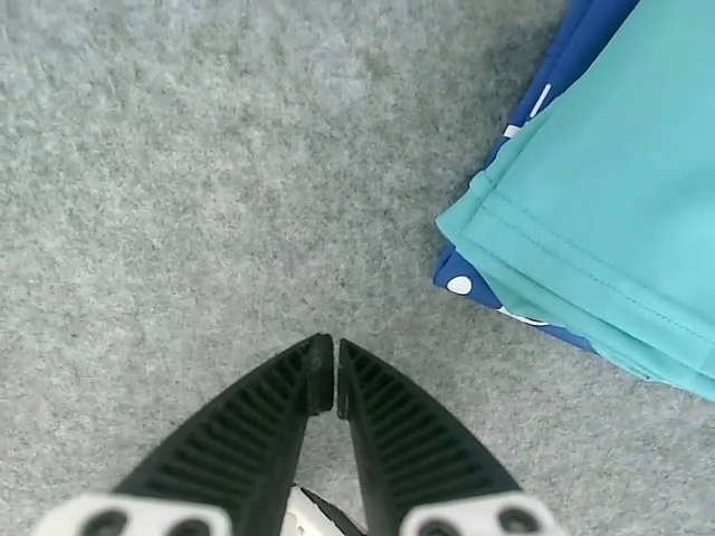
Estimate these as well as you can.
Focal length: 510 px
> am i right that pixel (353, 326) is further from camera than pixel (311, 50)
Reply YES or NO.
YES
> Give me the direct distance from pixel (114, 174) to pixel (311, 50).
97 millimetres
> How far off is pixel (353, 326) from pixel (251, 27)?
133 millimetres
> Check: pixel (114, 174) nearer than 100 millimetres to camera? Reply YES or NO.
NO
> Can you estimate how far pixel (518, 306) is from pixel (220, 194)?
131 millimetres
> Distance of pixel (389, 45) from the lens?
194 millimetres
